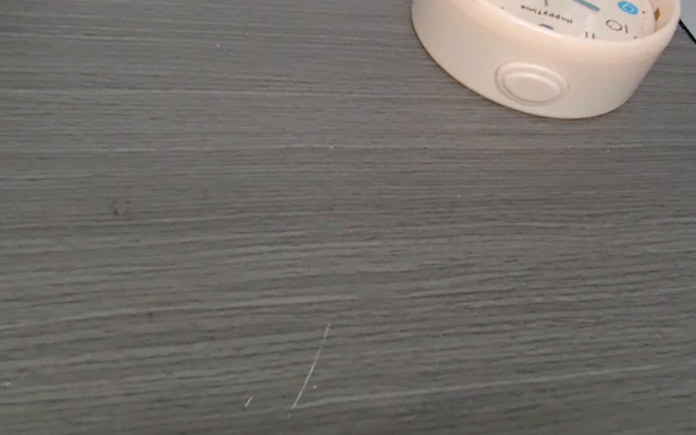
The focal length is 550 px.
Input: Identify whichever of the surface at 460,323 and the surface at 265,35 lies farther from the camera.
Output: surface at 265,35
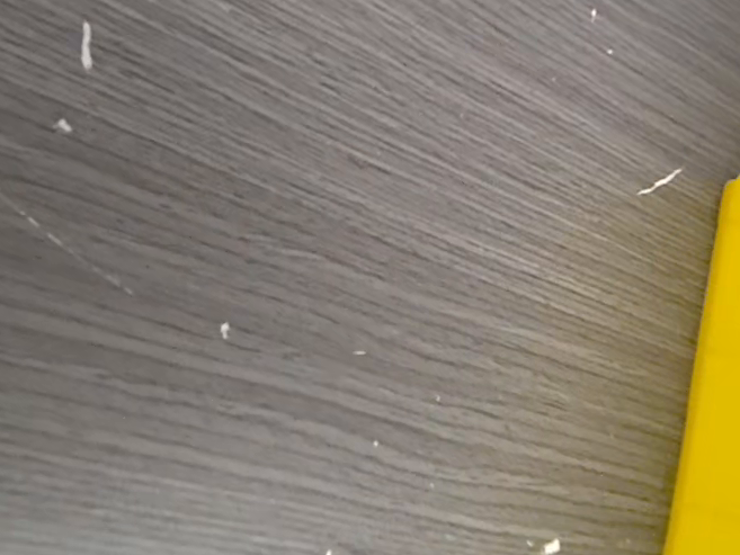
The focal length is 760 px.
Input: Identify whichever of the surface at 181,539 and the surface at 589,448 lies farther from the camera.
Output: surface at 589,448
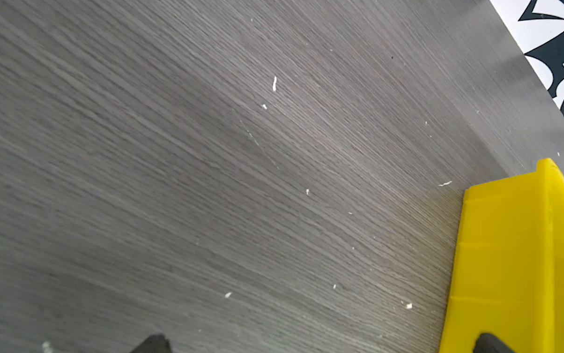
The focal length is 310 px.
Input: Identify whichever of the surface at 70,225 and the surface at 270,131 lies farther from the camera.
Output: surface at 270,131
